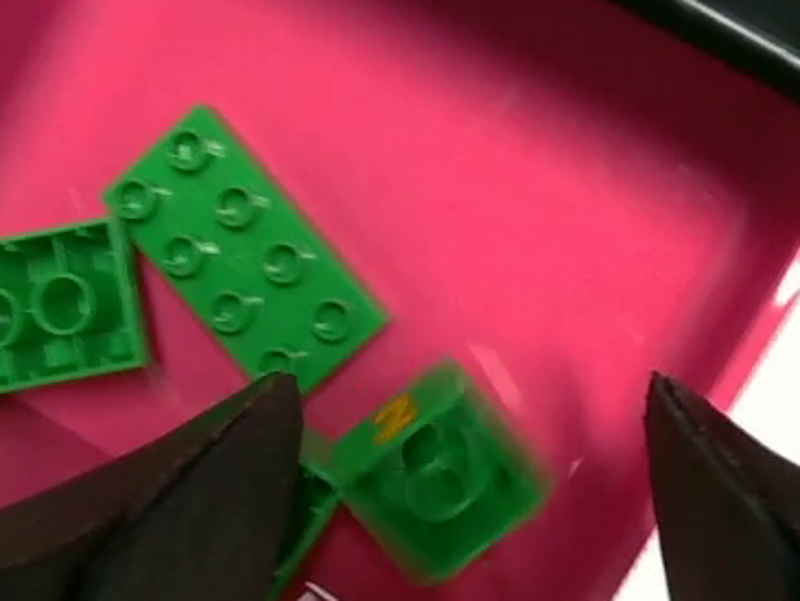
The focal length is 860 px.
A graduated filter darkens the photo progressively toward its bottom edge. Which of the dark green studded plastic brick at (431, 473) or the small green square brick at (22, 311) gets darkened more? the dark green studded plastic brick
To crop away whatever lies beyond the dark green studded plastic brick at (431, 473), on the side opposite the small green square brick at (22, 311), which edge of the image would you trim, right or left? right
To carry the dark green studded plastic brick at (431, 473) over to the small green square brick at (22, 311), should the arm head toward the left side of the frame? yes
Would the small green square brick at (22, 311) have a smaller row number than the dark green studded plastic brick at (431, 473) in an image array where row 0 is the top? yes
